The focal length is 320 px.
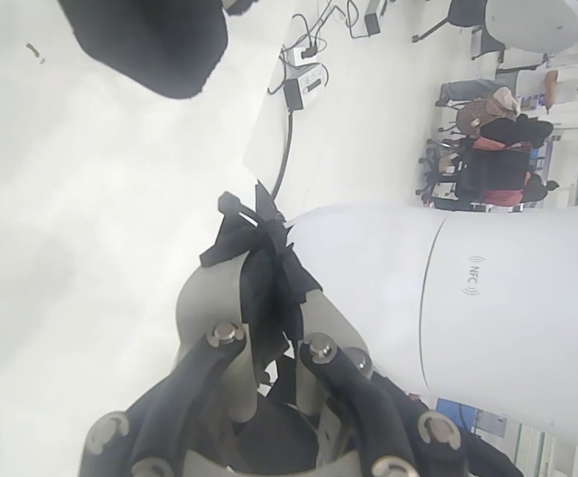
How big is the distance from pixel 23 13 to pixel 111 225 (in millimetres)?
146

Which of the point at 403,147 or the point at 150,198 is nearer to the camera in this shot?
the point at 150,198

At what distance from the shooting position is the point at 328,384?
0.080 meters

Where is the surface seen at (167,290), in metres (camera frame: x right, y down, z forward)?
(-0.125, 0.055, 0.327)

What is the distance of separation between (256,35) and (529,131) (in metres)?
3.817

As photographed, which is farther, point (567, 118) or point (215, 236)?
point (567, 118)

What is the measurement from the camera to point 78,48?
24.7 centimetres

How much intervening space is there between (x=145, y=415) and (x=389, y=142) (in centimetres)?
300.7

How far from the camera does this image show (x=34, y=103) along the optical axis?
0.742ft

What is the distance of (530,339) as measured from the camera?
27.4 cm

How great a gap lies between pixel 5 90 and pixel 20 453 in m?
0.257

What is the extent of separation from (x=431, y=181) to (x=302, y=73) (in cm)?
293.1

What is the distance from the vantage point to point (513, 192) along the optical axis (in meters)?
3.417

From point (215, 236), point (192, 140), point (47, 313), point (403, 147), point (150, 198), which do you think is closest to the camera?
point (47, 313)

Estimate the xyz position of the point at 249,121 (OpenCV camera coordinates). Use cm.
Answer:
(-4.8, -13.7, 40.3)

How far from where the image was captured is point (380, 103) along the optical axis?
2538 millimetres

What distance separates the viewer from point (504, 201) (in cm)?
352.8

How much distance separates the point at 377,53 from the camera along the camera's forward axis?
2375mm

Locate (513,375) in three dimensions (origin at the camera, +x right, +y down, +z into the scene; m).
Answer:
(0.196, 0.122, 0.283)

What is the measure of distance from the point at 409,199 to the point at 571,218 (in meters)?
3.456

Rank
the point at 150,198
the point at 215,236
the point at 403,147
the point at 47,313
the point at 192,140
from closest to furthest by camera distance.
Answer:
the point at 47,313 → the point at 150,198 → the point at 192,140 → the point at 215,236 → the point at 403,147

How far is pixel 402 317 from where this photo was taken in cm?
32.9

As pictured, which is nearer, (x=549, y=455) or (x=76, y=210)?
(x=76, y=210)
